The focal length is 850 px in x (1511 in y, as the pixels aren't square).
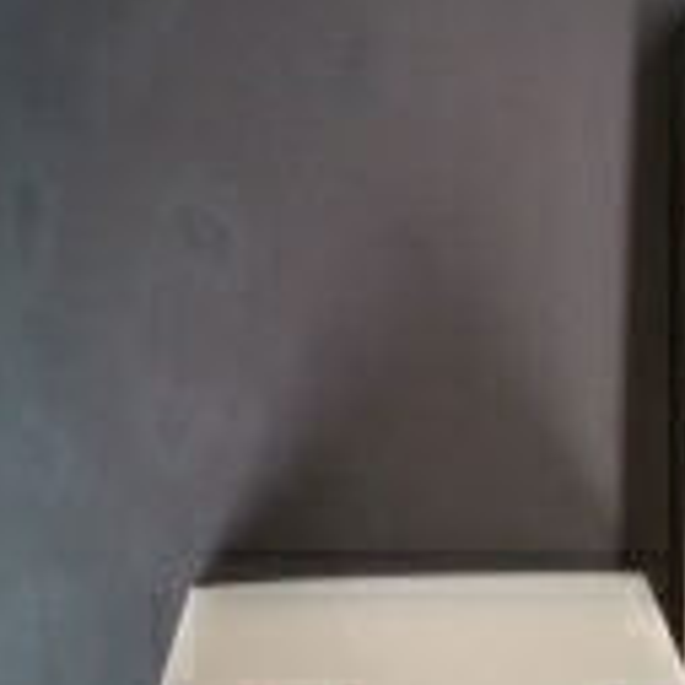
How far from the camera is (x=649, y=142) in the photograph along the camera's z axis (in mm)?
205

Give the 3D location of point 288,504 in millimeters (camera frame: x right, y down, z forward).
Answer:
(-14, 24, 223)

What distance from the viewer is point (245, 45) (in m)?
0.207

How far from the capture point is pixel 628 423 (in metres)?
0.215

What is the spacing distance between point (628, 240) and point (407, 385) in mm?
60

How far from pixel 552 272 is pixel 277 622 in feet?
0.284

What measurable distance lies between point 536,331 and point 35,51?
0.127 m

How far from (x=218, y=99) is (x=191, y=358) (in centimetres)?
3.7

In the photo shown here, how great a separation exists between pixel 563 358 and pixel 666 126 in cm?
4.1

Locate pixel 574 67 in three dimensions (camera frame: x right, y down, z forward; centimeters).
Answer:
(5.7, -3.8, 20.4)

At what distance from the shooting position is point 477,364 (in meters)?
0.215

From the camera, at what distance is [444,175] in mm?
209

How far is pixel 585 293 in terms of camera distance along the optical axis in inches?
8.32

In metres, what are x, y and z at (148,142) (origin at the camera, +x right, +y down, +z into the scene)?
(-0.047, -0.027, 0.211)

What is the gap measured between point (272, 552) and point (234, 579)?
0.011 m

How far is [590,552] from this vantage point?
8.68 inches

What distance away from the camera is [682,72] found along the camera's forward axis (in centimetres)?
20.2

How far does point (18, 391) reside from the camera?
22.2cm
